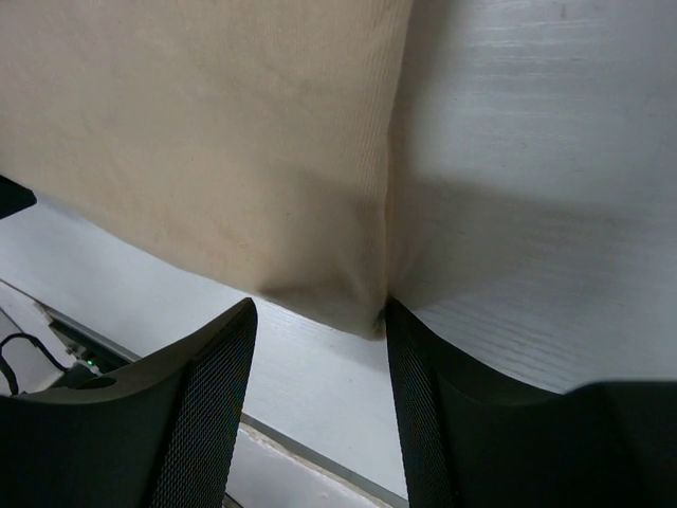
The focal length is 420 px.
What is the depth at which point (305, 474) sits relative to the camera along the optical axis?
1.082 ft

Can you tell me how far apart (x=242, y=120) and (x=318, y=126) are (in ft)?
0.087

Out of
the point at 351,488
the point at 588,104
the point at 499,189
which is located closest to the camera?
the point at 588,104

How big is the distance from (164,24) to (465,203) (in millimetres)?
95

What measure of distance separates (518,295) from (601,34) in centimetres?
6.6

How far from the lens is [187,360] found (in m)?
0.088

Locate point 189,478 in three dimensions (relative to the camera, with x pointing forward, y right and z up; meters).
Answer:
(0.083, -0.030, -0.044)

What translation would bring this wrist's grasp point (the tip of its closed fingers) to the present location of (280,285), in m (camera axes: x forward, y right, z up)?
(0.010, -0.016, 0.007)

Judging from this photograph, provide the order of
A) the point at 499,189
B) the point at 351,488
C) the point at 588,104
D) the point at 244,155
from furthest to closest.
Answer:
the point at 351,488, the point at 244,155, the point at 499,189, the point at 588,104

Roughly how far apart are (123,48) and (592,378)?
0.172m

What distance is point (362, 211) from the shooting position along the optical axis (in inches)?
4.67

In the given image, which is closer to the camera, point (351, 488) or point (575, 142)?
point (575, 142)

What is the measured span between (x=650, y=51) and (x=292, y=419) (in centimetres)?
26.6

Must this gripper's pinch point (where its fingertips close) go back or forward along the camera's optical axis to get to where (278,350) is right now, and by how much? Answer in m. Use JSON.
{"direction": "forward", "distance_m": 0.068}

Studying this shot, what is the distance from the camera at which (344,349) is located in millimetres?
181

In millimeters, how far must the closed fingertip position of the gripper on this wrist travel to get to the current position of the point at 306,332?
44

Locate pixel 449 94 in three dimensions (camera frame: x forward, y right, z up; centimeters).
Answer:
(8.9, 2.4, 3.6)

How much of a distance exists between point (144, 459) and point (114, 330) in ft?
1.163

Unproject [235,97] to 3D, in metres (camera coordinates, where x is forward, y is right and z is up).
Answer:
(0.117, -0.029, 0.046)

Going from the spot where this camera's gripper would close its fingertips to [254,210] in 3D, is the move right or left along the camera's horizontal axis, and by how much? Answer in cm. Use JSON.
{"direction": "left", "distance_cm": 2.3}

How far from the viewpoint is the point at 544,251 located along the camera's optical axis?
0.333ft

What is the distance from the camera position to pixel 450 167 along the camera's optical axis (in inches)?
3.96

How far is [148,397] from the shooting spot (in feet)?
0.215

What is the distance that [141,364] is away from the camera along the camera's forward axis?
8.8cm

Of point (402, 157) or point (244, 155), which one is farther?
point (244, 155)

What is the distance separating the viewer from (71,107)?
0.157 metres

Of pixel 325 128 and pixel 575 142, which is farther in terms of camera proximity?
pixel 325 128
